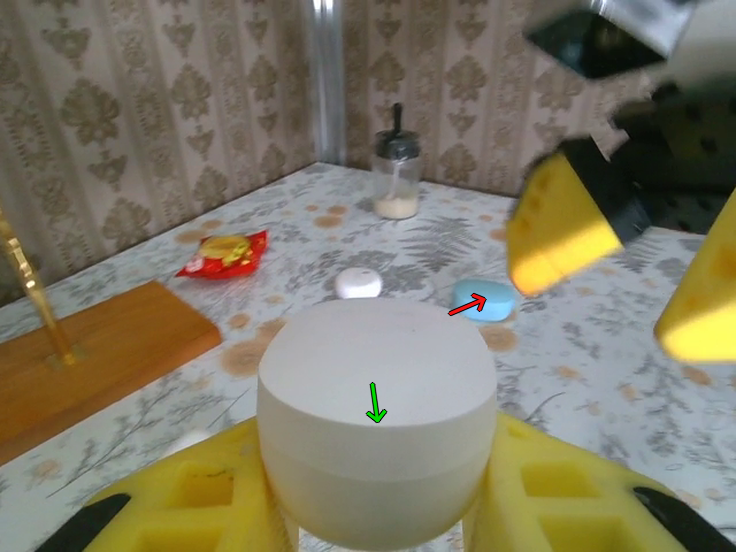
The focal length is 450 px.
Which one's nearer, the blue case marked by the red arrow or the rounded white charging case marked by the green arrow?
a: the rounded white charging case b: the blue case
a
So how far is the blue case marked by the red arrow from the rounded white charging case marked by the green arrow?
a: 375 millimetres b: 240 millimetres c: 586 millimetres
a
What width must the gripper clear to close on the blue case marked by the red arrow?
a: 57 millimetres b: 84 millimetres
a
